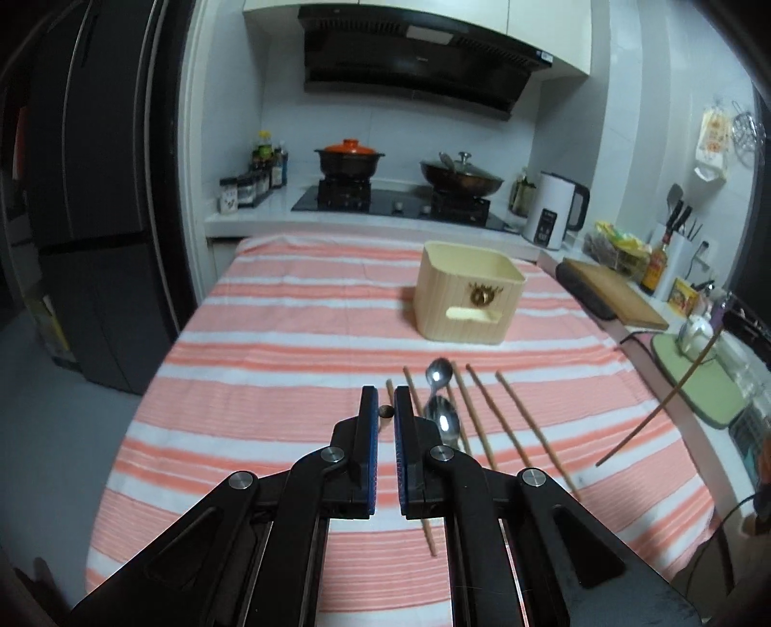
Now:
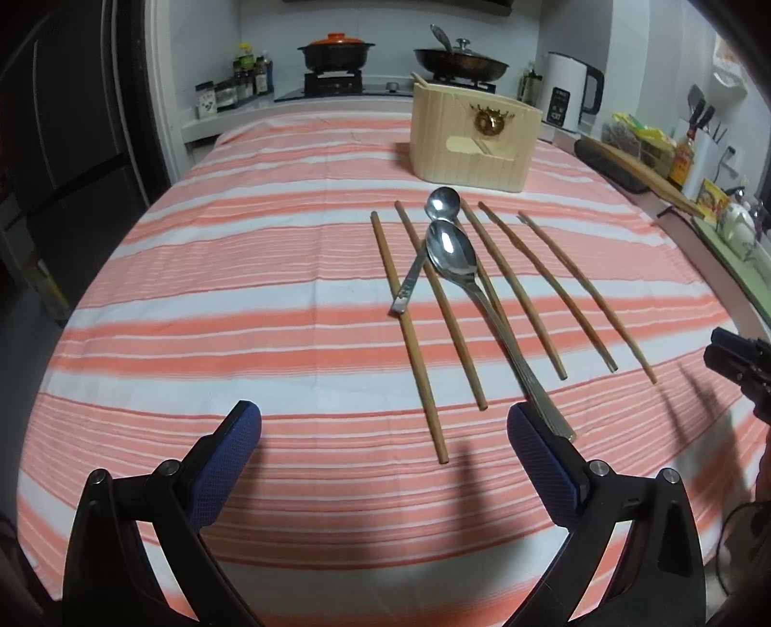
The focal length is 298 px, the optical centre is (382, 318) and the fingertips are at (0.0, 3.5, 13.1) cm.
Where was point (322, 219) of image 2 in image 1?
[349, 382]
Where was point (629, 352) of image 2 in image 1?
[563, 482]
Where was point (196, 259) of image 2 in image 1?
[252, 405]
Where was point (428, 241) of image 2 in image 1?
[428, 414]
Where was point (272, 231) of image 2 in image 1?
[312, 390]
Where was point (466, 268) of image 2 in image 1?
[452, 435]
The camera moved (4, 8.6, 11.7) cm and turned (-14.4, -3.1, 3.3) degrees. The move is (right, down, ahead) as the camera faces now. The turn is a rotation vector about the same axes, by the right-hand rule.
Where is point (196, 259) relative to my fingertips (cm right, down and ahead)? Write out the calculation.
In image 1: (252, 405)
Lens distortion: too large to triangulate
Depth by eye ≈ 23.8 cm
Right of the camera ≈ -17.6 cm
Down from the camera ≈ -5.6 cm
From the fingertips = (right, down, depth) − fingertips = (-17.6, -5.6, 23.8) − (0.0, 3.5, 13.1) = (-17.6, -9.1, 10.7) cm
Between the fingers? no
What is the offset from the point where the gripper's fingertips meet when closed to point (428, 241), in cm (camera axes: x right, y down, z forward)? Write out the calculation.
In image 1: (428, 414)
Lens distortion: too large to triangulate
Depth by eye ≈ 23.7 cm
Right of the camera ≈ 3.7 cm
Down from the camera ≈ -6.3 cm
From the fingertips = (right, down, depth) − fingertips = (3.7, -6.3, 23.7) − (0.0, 3.5, 13.1) = (3.7, -9.8, 10.6) cm
Between the fingers? no
